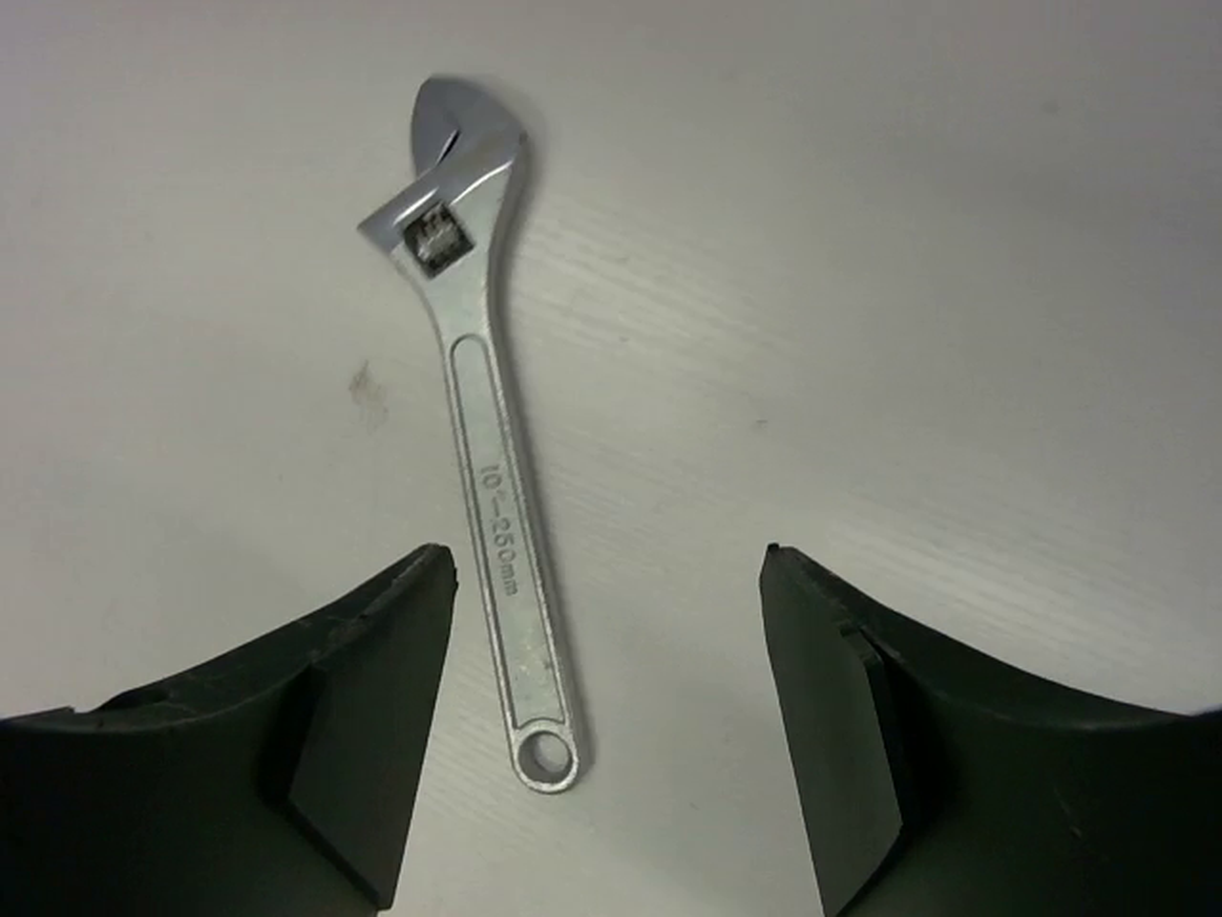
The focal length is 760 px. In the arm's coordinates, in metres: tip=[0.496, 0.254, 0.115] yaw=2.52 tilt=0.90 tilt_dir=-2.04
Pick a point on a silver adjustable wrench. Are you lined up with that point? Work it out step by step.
Silver adjustable wrench: pixel (443, 230)
Where the gripper would land if lowered vertically: (667, 527)
Offset right in the picture ≈ -0.074 m
Offset up in the picture ≈ 0.100 m
Picture right, in the arm's axes = (cos(yaw), sin(yaw)) = (cos(2.52), sin(2.52)) = (-0.813, 0.582)
Picture up, in the arm's axes = (-sin(yaw), cos(yaw)) = (-0.582, -0.813)
Move = offset right × picture right + offset up × picture up = -0.074 × (-0.813, 0.582) + 0.100 × (-0.582, -0.813) = (0.002, -0.124) m
Goal = tip + move = (0.496, 0.254) + (0.002, -0.124) = (0.498, 0.130) m
Length of the move = √(0.002² + (-0.124)²) = 0.124 m
Lined up (within 0.02 m)? 0.124 ≥ 0.02, so no
